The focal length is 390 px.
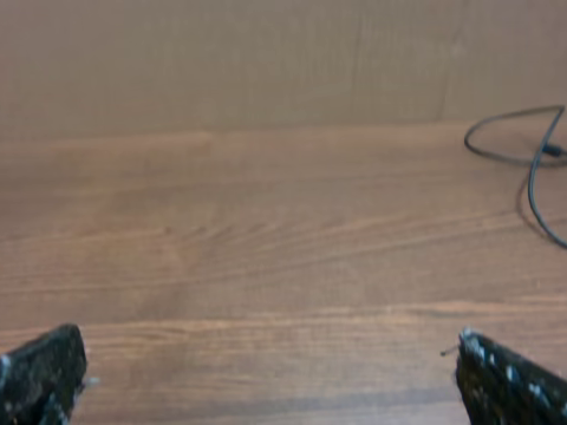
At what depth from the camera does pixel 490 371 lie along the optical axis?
0.08m

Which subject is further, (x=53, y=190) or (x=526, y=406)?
(x=53, y=190)

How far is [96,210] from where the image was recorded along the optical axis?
42.6 cm

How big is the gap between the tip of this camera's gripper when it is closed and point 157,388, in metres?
0.20

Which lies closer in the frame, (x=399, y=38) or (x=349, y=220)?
(x=349, y=220)

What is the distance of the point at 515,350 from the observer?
0.28 m

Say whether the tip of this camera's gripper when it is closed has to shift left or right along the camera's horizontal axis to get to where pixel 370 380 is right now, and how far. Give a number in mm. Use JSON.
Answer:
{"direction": "right", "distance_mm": 61}

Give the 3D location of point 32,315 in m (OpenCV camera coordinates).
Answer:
(-0.204, 0.084, 0.305)

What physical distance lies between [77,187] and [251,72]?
11.31 inches

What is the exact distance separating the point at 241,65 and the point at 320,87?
123 mm

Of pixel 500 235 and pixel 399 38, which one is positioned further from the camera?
pixel 399 38

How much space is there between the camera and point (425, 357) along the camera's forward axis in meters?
0.27

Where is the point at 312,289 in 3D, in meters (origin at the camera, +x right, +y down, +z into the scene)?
(0.024, 0.066, 0.327)

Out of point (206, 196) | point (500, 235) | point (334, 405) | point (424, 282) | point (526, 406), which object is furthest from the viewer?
point (206, 196)

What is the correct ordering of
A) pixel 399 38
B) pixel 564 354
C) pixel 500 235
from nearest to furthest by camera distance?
pixel 564 354, pixel 500 235, pixel 399 38

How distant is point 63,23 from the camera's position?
506 millimetres

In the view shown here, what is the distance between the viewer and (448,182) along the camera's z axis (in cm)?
46.7

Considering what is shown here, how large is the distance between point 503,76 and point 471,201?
289mm

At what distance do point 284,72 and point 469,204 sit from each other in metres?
0.32

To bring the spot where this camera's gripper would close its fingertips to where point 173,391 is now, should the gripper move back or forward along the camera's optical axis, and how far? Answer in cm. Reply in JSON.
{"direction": "forward", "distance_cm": 15.8}

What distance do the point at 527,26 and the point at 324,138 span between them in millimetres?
336

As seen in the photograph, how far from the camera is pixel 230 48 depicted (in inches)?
21.37

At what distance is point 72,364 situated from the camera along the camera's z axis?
0.291 feet

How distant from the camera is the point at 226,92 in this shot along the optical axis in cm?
57.6

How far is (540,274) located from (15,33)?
26.78 inches

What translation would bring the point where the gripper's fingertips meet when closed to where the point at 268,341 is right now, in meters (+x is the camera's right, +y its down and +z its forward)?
(-0.008, 0.062, 0.189)

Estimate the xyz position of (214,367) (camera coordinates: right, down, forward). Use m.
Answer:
(-0.048, 0.109, 0.267)
